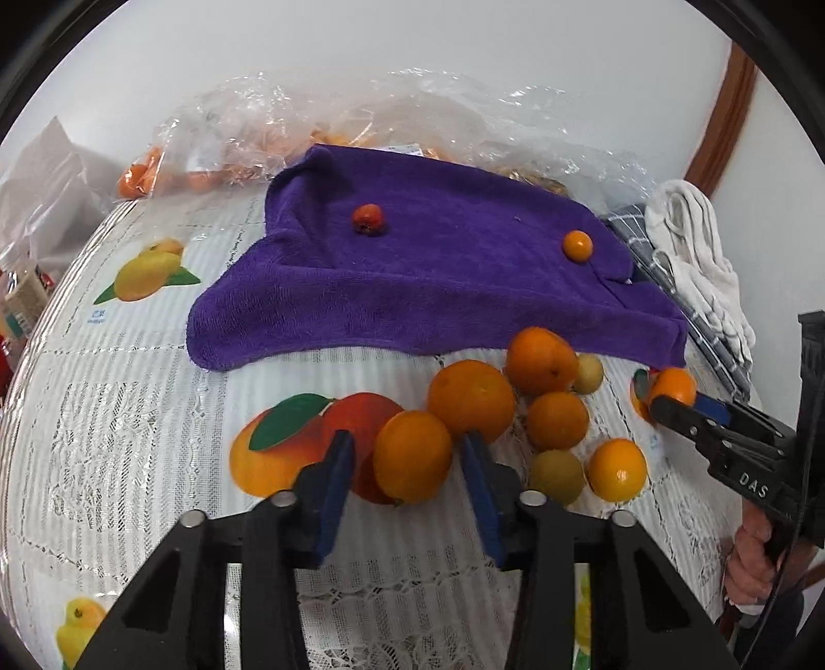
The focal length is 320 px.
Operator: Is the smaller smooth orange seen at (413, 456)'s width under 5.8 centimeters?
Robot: yes
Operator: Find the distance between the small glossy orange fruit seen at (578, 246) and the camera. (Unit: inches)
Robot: 10.3
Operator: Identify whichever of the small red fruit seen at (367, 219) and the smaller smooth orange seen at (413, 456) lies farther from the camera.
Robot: small red fruit
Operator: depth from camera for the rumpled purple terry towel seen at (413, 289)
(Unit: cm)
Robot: 14.5
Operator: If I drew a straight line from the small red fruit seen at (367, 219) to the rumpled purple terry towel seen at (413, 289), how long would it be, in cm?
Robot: 9.3
